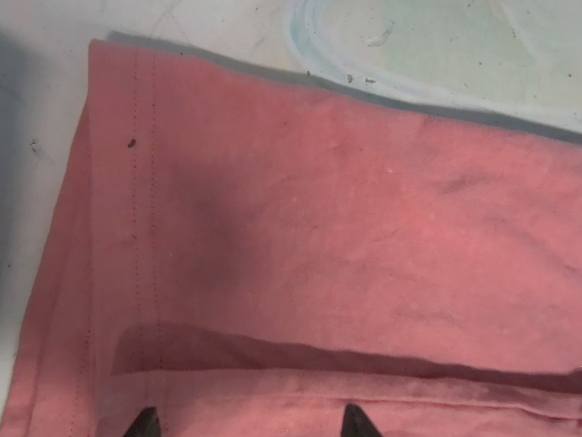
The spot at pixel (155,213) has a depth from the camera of 5.4 in.
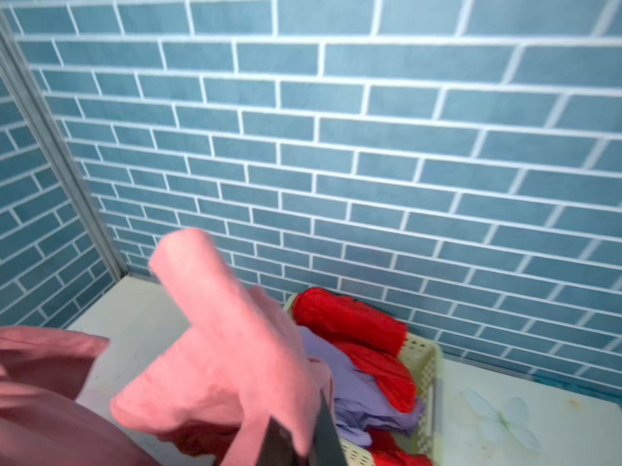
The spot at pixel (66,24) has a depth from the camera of 15.7 in.
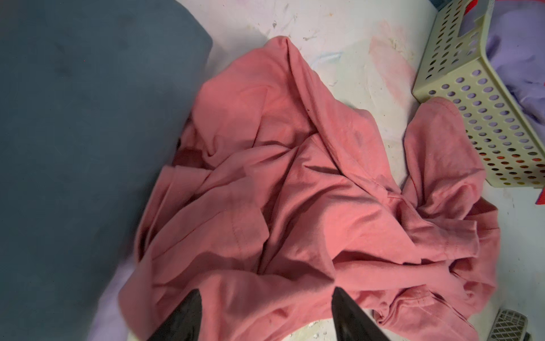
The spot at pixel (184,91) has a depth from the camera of 5.0 in.
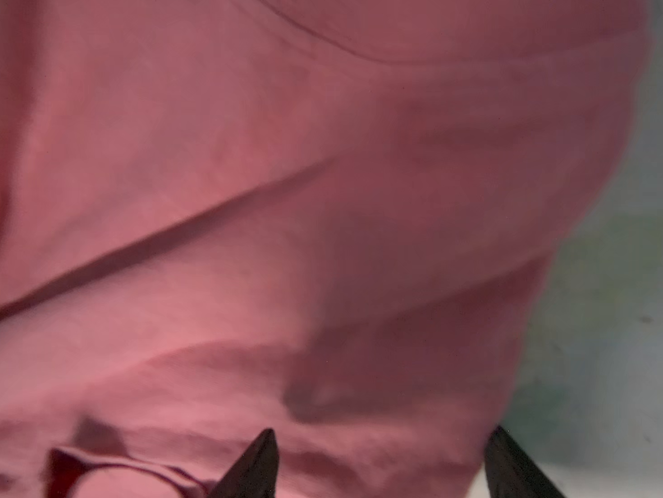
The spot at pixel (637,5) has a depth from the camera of 2.2 in.
